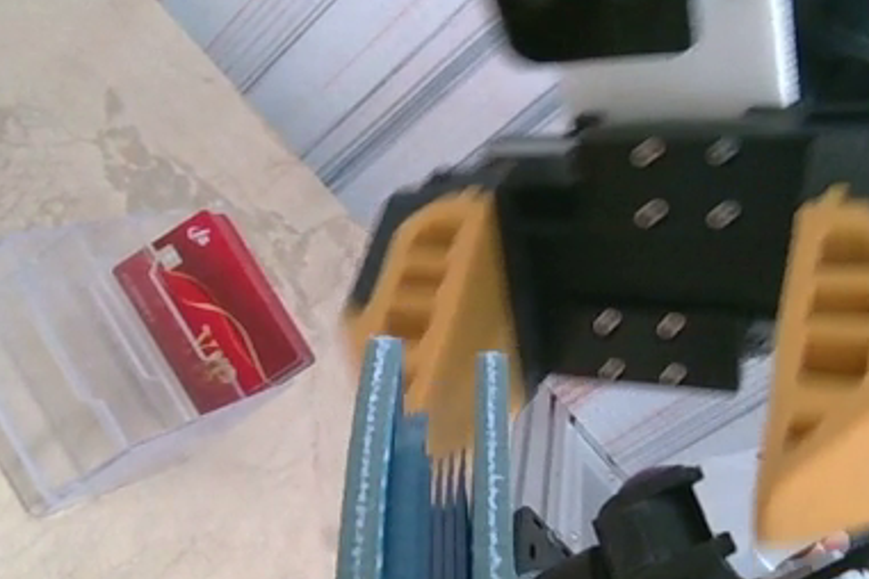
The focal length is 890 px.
- What's the biggest dimension of the red credit card @ (197, 288)? Measure in cm.
= 8.8
- Quick check: width of the red credit card @ (197, 288)? Measure in cm.
= 5.9
- At what distance from the camera does the red credit card @ (197, 288) appear? Measure in cm.
= 41.7
